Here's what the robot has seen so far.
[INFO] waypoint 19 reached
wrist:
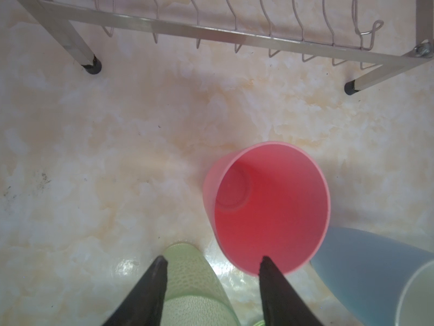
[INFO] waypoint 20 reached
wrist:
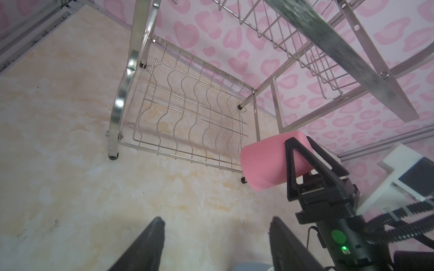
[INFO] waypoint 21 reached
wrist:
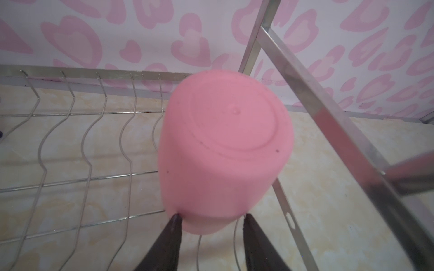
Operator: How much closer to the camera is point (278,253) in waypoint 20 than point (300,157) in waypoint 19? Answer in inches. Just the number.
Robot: 1.6
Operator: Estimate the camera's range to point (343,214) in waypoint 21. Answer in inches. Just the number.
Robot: 8.9
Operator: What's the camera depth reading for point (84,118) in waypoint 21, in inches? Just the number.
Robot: 8.9
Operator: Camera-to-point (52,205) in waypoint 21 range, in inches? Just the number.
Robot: 6.4
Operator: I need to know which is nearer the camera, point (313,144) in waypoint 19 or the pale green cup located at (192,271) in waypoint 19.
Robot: pale green cup located at (192,271) in waypoint 19
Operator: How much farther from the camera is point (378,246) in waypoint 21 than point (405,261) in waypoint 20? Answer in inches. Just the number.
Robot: 1.3
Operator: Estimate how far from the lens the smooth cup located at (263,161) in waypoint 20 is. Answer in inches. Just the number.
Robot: 10.5
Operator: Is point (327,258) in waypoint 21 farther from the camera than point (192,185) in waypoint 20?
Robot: no
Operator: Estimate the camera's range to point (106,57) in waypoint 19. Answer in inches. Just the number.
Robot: 7.3
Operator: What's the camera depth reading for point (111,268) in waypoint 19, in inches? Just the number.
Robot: 7.4
